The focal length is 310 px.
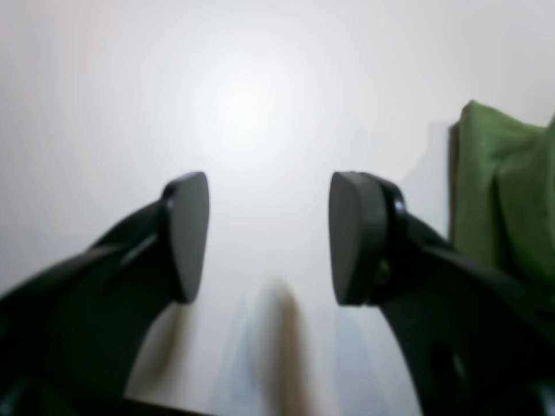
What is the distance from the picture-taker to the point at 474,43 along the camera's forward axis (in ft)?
0.782

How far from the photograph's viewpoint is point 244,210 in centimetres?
17.2

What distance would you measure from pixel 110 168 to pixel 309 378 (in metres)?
0.149

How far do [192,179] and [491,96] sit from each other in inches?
9.20

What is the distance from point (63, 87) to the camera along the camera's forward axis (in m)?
0.171

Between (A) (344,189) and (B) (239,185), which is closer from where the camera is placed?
(A) (344,189)

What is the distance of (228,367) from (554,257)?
0.168 meters

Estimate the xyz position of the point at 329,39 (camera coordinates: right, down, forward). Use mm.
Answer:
(35, -114, 213)

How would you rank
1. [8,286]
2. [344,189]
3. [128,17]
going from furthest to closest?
[128,17]
[8,286]
[344,189]

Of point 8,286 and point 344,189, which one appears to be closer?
point 344,189

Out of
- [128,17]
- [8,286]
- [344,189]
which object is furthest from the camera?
[128,17]

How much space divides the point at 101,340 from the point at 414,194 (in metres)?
0.183

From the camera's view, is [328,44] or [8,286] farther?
[328,44]

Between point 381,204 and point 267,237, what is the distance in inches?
3.82

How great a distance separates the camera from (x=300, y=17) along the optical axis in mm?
213

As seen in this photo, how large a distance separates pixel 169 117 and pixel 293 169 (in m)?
0.077

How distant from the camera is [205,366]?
150 mm

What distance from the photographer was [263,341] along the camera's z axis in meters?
0.157

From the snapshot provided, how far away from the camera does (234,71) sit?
0.633 feet

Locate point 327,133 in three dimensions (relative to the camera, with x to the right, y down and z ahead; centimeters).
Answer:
(3.1, -4.6, 19.4)

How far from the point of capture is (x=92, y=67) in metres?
0.177

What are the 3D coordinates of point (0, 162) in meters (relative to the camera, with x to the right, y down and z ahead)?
(-0.140, -0.023, 0.156)

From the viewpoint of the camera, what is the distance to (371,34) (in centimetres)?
22.1
